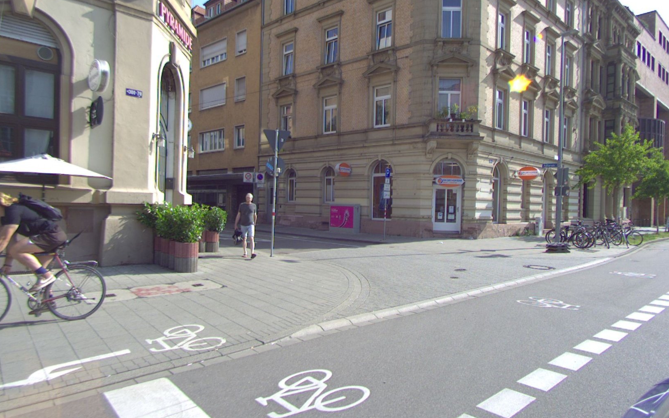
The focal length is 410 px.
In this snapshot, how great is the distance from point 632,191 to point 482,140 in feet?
83.3

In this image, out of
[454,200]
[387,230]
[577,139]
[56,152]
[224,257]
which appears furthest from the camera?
[577,139]

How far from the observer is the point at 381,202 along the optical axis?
21496 mm

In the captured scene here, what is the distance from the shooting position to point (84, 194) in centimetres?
846

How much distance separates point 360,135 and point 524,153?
29.5 feet

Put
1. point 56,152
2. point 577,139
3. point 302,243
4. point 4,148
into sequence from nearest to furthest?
point 4,148, point 56,152, point 302,243, point 577,139

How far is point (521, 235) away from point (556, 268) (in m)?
11.4

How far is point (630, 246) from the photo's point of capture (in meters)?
18.5

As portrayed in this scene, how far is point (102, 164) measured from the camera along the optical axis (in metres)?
8.82

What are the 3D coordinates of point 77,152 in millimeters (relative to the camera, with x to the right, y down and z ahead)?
(-5510, -1171, 8484)

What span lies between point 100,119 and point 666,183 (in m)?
35.5

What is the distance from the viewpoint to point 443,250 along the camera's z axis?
14759mm

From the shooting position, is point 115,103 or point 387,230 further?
point 387,230

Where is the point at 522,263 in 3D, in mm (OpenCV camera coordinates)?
(5107, 1436, 11384)

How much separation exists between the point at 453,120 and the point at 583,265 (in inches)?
350

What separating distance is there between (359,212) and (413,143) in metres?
4.39

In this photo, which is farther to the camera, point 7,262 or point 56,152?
point 56,152

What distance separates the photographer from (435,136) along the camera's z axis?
18.5 metres

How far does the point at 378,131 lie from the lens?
2102 cm

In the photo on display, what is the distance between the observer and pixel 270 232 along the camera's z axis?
22.6 meters

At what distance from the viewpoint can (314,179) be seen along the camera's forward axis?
2371cm

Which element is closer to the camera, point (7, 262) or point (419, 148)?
point (7, 262)

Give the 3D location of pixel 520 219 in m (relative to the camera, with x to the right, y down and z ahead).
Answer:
(10.01, 0.53, 22.52)
